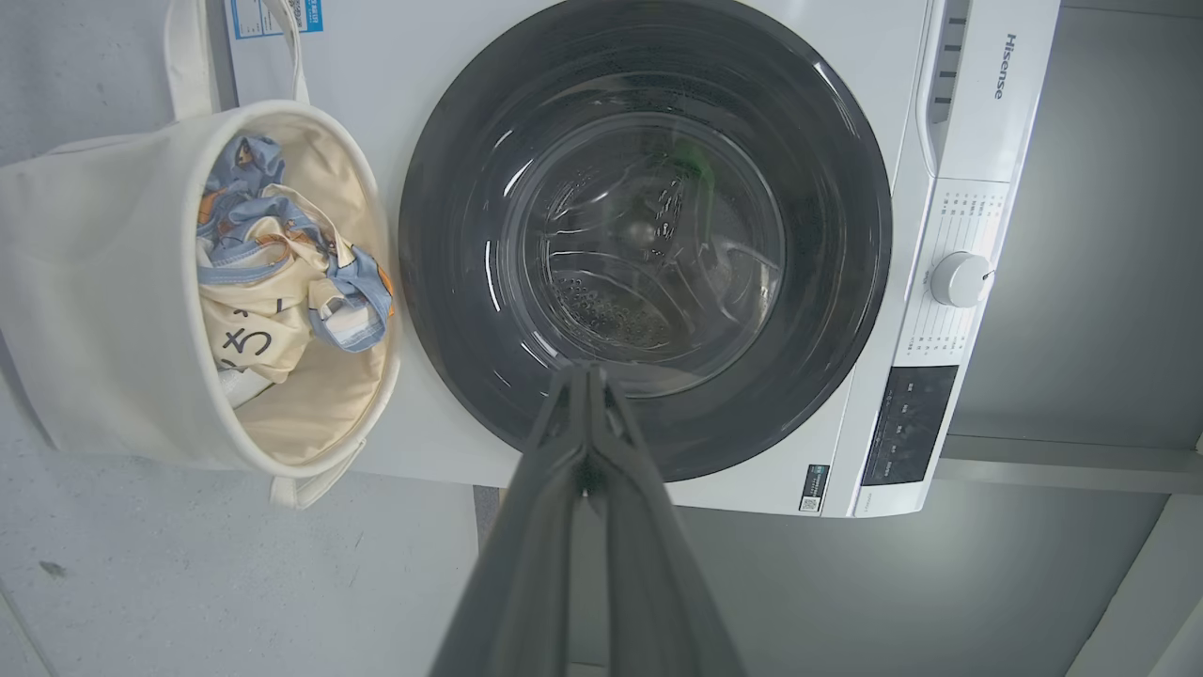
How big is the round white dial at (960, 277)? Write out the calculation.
Actual size ≈ 5.3 cm
Opposite edges: (951, 304), (969, 252)
Size in the image = sqrt((969 - 951)^2 + (304 - 252)^2) = 55 px
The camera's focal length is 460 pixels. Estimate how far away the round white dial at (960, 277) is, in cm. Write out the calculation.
Depth = focal length * actual size / size in the image = 460 * 5.3 / 55 = 44.3 cm
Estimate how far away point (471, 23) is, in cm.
43.7
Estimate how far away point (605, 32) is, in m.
0.41
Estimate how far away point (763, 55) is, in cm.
39.3
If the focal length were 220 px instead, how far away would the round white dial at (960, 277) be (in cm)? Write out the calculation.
Depth = focal length * actual size / size in the image = 220 * 5.3 / 55 = 21.2 cm
